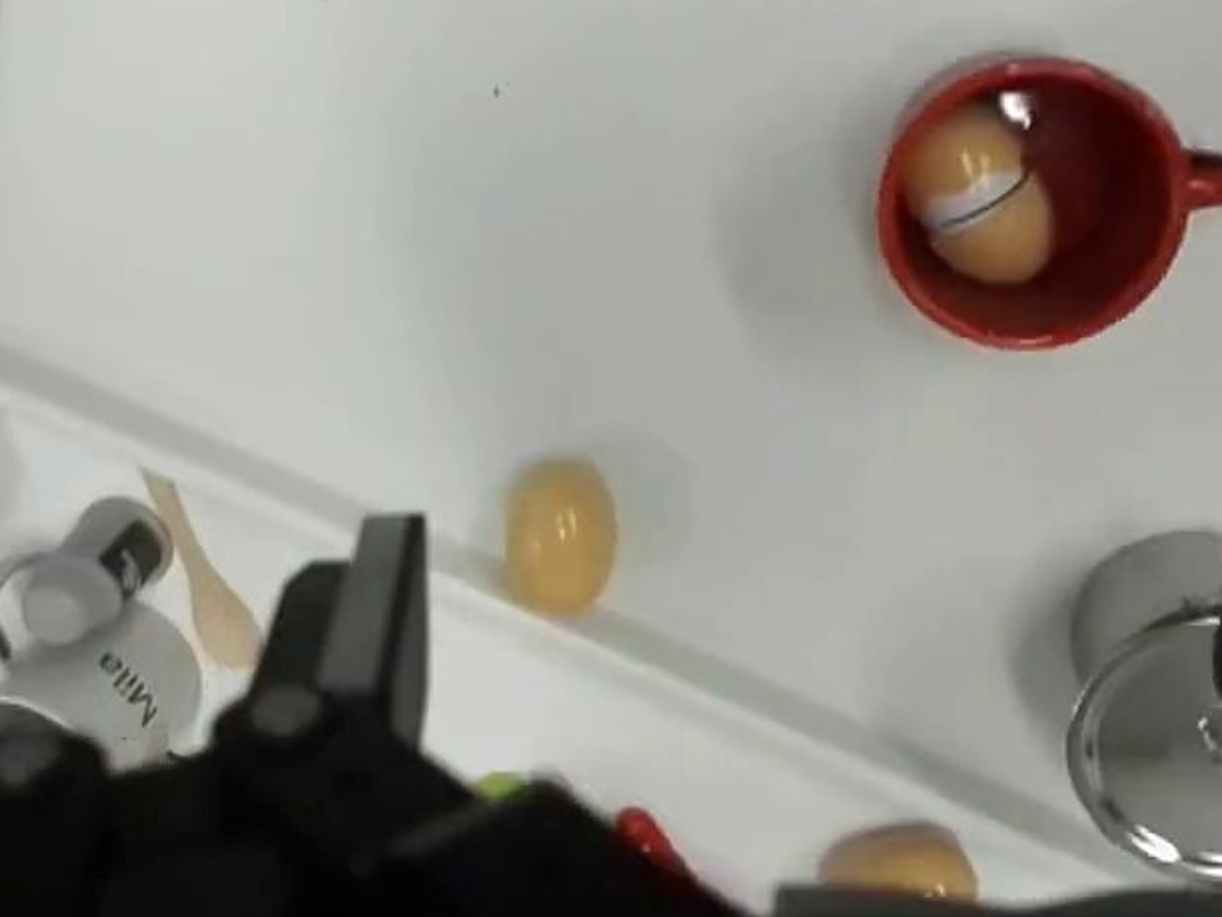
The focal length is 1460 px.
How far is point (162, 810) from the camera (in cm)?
11.1
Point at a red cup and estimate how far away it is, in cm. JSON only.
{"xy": [1113, 212], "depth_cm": 48.1}
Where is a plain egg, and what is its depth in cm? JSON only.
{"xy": [560, 538], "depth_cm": 57.0}
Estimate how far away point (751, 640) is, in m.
0.613
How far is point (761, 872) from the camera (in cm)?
65.2
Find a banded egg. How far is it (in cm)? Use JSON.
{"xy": [983, 200], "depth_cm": 48.6}
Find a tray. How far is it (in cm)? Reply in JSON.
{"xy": [202, 142], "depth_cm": 59.2}
